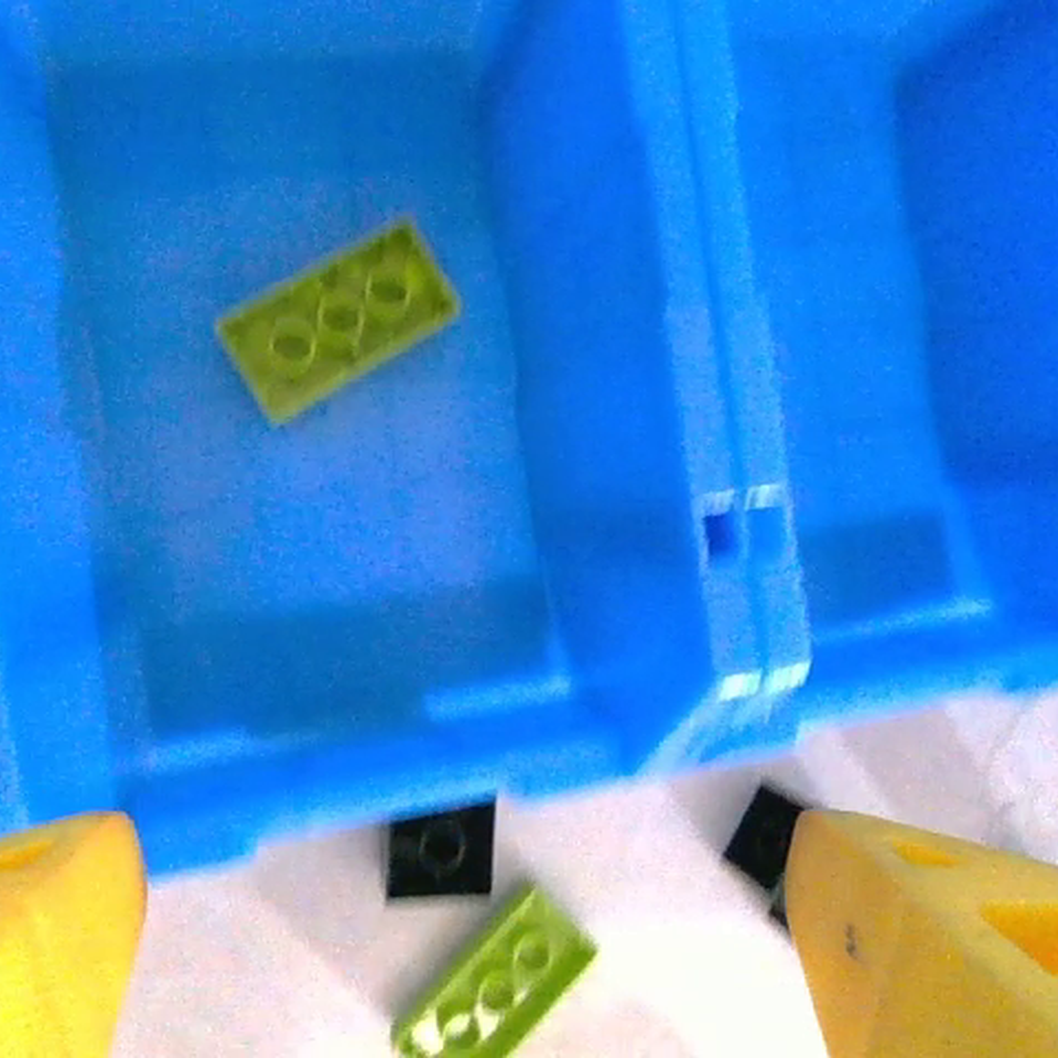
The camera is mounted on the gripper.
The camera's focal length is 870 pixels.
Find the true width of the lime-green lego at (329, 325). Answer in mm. approx. 33 mm
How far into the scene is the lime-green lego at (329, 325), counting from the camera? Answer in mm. approx. 252 mm
